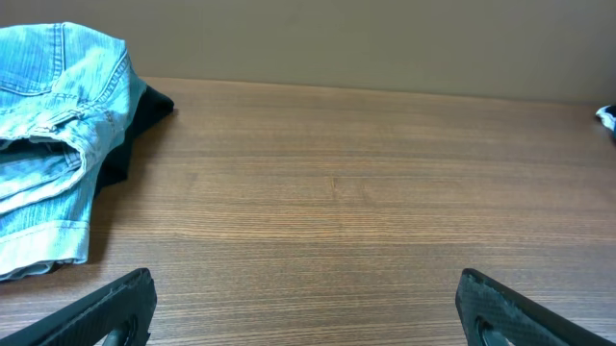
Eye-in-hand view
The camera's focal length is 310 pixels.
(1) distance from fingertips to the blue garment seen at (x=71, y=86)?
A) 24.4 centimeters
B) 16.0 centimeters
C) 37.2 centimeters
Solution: C
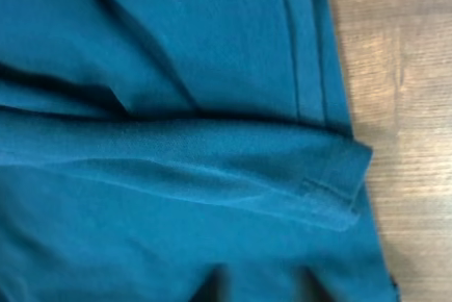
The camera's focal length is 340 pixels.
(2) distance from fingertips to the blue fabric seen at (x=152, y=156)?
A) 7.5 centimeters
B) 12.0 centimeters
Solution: B
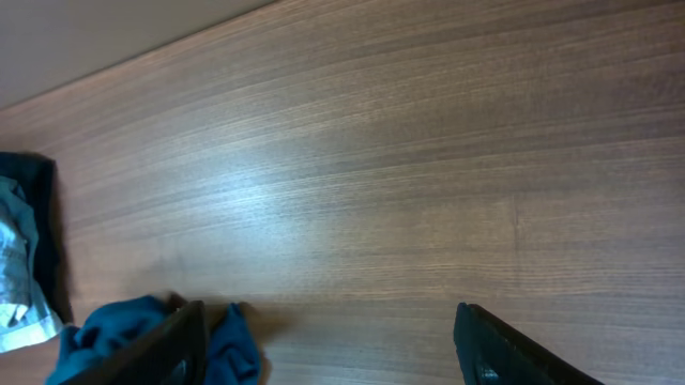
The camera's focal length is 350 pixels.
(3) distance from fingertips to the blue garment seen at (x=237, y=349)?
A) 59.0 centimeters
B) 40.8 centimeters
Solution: B
